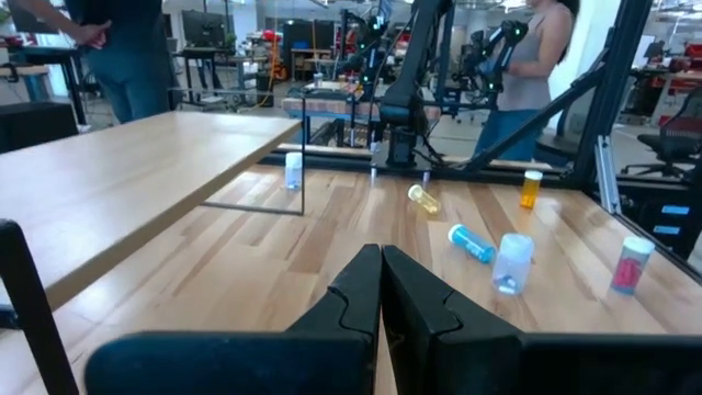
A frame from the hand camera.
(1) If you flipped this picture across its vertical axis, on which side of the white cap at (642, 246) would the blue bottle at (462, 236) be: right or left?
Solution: right
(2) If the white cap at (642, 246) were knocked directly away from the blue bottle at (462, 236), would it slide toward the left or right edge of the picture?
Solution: right
